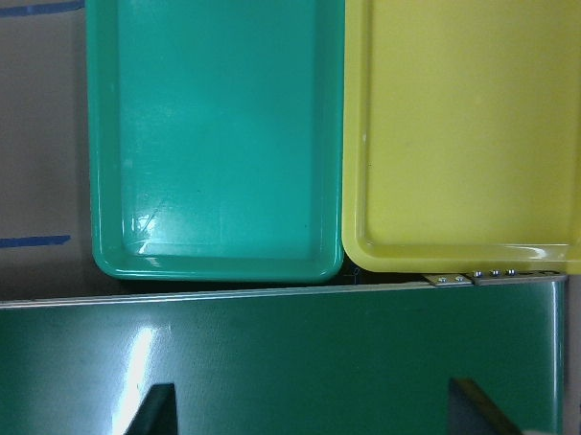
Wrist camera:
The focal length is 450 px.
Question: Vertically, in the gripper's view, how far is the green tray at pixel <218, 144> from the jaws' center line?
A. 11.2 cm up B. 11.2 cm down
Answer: A.

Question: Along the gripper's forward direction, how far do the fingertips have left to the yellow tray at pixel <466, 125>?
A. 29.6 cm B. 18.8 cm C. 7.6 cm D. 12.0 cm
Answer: A.

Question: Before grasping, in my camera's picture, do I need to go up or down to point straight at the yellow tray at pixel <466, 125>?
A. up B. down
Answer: A.

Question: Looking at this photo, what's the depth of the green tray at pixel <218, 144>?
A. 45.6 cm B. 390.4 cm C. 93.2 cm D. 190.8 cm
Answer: A.

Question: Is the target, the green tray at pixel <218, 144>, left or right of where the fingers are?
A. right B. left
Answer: B.

